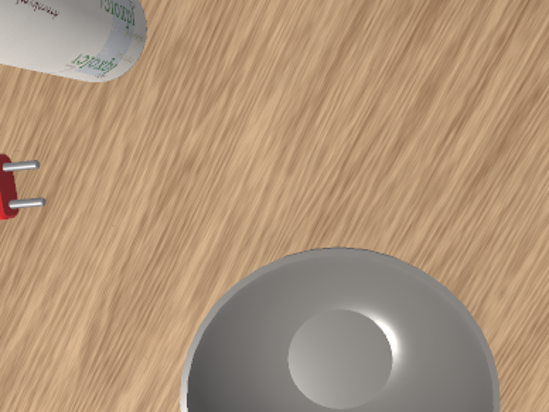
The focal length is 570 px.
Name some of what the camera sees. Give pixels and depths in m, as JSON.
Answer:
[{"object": "bowl", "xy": [337, 392], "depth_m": 0.301}]

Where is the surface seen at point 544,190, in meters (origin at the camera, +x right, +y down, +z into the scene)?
(0.137, -0.008, 0.279)

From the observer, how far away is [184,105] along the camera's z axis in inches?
11.68

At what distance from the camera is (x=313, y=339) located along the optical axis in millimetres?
299

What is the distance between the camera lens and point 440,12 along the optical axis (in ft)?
0.902

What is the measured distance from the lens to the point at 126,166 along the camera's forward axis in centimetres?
30.4

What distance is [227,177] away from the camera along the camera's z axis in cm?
29.8

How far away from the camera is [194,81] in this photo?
0.295 m

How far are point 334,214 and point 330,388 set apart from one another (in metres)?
0.094

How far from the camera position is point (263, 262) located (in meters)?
0.302

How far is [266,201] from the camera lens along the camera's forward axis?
0.297 meters

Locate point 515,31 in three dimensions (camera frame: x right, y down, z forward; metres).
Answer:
(0.118, -0.086, 0.271)

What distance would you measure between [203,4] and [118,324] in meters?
0.173

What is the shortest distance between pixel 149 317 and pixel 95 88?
0.403ft
